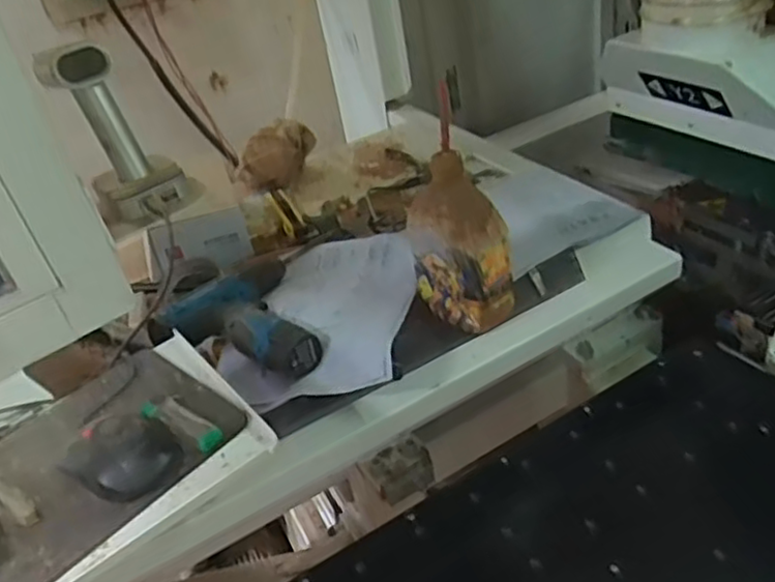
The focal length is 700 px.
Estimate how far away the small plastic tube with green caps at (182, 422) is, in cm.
57.1
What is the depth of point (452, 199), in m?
0.704
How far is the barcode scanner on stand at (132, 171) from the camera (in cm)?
70.8
